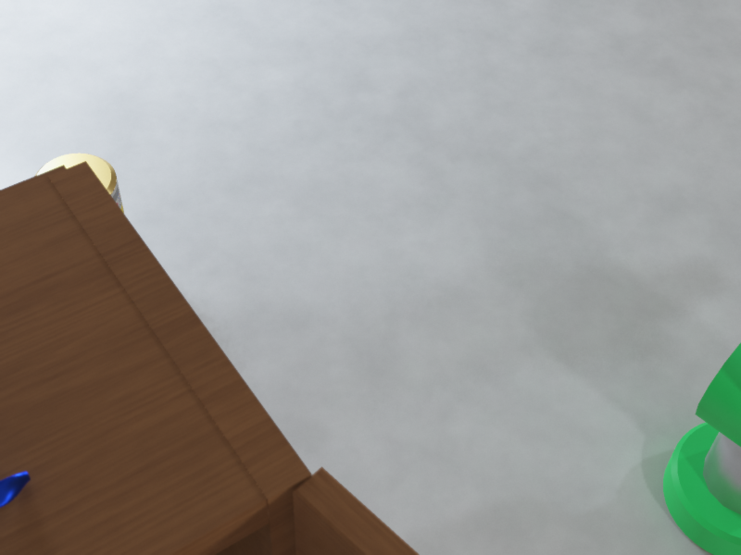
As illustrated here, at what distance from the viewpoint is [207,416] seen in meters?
0.386

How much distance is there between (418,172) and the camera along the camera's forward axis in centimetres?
111.3

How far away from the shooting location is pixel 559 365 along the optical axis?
3.145 ft

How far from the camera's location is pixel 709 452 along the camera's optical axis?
84.5 centimetres

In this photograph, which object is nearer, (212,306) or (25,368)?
(25,368)

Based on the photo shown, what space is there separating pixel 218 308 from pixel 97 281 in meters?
0.565

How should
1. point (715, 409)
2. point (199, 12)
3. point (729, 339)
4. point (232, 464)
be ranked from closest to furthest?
point (232, 464) → point (715, 409) → point (729, 339) → point (199, 12)

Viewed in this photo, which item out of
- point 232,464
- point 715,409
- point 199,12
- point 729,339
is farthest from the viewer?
point 199,12

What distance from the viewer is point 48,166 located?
3.108ft

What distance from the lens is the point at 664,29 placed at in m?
1.285

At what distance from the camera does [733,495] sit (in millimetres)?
818

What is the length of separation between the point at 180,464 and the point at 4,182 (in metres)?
0.793

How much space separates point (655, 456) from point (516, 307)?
0.190 m

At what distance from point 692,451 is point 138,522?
612 millimetres

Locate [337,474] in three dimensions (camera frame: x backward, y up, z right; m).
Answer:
(-0.880, -0.164, -0.027)

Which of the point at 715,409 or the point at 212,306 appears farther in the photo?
the point at 212,306

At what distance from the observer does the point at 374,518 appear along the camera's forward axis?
362mm

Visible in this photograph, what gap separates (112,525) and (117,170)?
789 mm

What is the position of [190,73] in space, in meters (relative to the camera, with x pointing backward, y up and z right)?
(-1.205, 0.232, -0.204)

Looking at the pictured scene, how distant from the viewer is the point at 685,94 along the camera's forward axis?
3.961 ft

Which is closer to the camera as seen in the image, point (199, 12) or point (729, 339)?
point (729, 339)

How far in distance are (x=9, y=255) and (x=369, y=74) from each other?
2.707 feet

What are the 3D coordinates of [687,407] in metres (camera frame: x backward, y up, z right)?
(-0.934, -0.114, 0.279)
